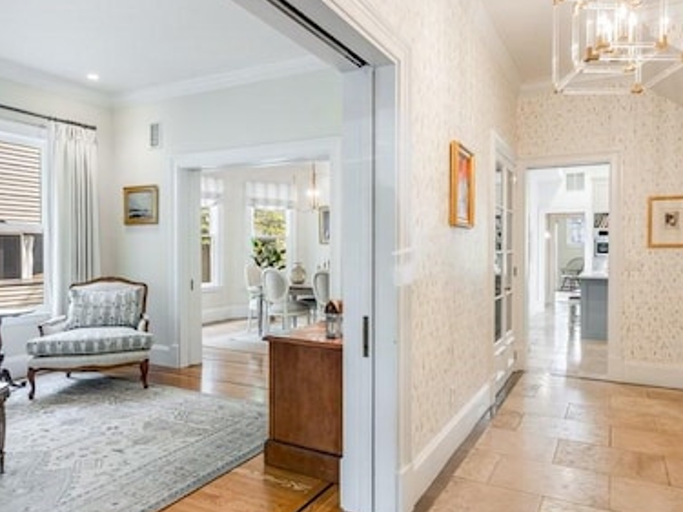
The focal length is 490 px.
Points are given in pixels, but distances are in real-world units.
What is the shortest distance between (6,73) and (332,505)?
4.90 meters

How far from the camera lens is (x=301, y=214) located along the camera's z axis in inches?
370

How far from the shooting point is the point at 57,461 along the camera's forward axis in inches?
121

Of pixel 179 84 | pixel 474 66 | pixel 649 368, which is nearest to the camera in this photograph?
pixel 474 66

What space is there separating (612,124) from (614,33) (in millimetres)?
2511

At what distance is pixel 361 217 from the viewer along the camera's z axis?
2270 millimetres

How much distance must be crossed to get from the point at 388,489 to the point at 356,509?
217 millimetres

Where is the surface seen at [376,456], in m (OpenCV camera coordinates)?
(0.17, 0.94, 2.28)

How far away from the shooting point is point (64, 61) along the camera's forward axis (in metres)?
4.75

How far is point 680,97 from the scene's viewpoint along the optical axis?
12.5ft

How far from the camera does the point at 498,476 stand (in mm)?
2652

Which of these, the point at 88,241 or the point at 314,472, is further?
the point at 88,241

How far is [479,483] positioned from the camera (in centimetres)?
259

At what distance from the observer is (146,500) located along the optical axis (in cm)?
259

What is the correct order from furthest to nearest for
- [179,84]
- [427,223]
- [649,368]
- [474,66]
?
1. [179,84]
2. [649,368]
3. [474,66]
4. [427,223]

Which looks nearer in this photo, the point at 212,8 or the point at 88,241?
the point at 212,8

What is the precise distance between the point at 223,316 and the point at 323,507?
20.4 ft

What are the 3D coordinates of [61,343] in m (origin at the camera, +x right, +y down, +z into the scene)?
(-2.35, 0.74, 4.42)

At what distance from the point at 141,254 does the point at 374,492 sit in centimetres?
422

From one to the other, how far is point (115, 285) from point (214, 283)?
3186mm

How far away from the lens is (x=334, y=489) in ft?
8.57

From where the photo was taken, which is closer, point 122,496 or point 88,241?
point 122,496

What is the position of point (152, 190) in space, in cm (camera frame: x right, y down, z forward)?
(-200, -71, 548)
